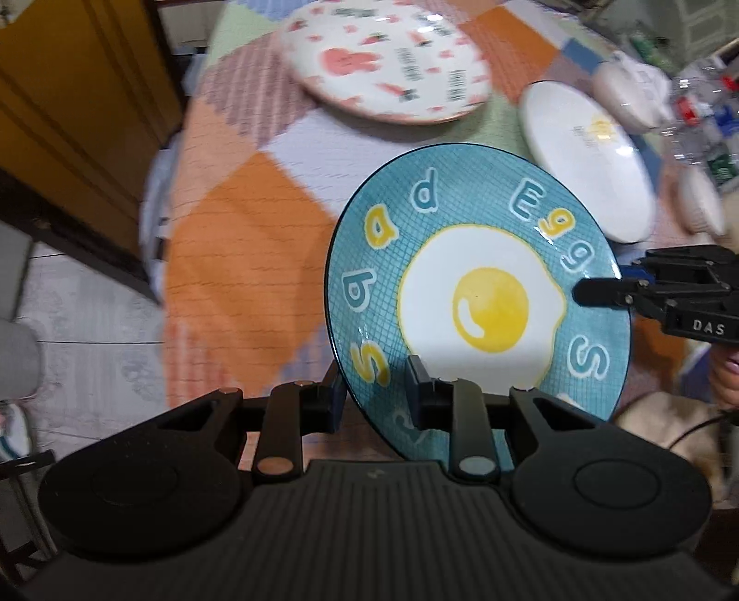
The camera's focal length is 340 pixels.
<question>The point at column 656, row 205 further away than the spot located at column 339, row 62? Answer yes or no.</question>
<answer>yes</answer>
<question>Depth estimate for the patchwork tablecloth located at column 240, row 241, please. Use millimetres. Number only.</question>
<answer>216</answer>
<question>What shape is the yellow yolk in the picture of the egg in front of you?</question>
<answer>Round</answer>
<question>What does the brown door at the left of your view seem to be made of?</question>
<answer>It seems to be made of wood.</answer>
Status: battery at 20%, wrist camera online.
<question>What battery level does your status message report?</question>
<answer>The battery level is reported as 20%.</answer>
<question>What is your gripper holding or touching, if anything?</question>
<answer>A blue plate with an egg design</answer>
